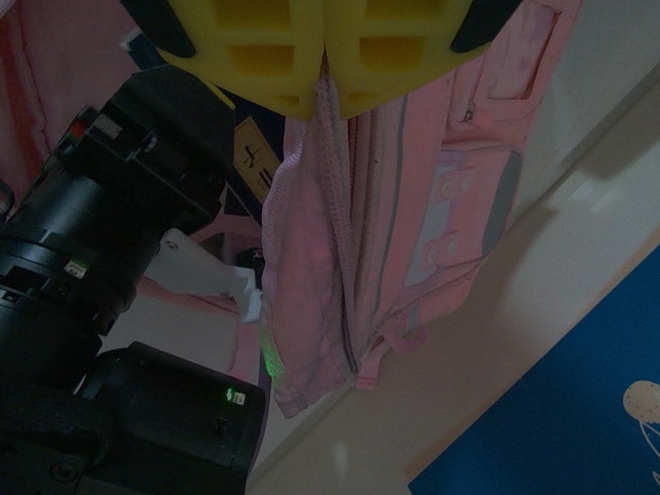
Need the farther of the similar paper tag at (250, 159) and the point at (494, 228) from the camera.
The point at (494, 228)
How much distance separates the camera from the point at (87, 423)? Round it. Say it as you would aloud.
Five inches
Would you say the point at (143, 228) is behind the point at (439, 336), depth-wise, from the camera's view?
No
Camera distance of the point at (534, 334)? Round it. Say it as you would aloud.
Seventeen inches
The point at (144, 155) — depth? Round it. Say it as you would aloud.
Six inches
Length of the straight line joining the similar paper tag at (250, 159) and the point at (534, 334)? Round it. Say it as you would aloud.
Fourteen inches
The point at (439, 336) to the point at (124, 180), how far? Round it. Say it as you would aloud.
Seventeen inches
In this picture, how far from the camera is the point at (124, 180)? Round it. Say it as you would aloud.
Seven inches
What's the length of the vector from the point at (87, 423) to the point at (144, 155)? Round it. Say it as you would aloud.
Four inches
